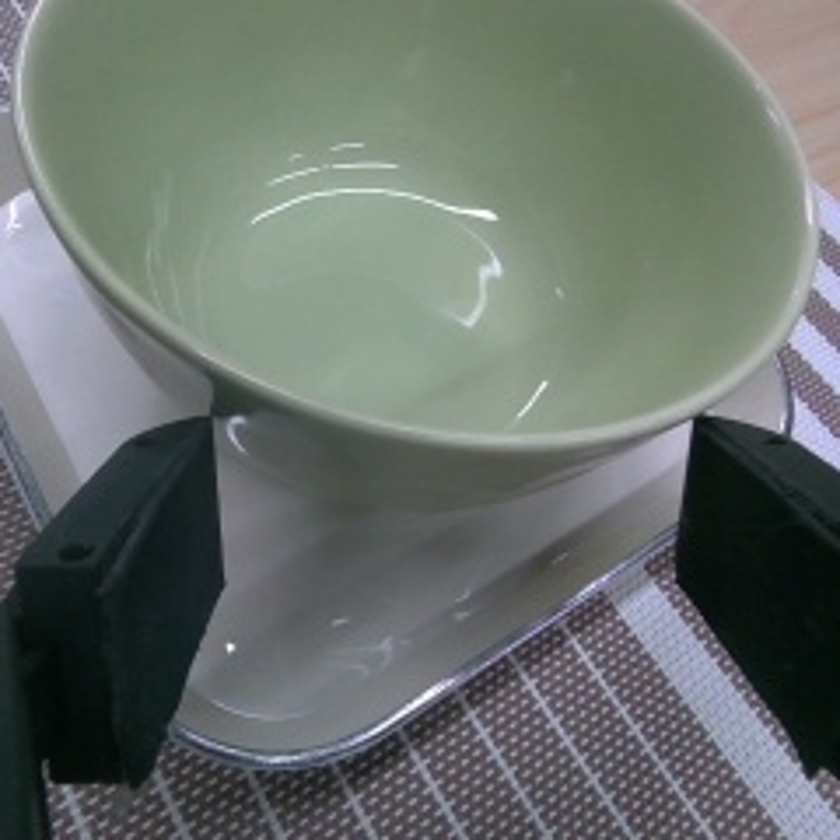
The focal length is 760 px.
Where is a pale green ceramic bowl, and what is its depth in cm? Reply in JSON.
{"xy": [432, 218], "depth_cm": 17.4}
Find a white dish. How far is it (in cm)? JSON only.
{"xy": [379, 603], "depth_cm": 14.3}
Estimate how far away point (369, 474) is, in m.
0.10
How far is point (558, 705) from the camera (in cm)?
14.0
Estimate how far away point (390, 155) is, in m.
0.17
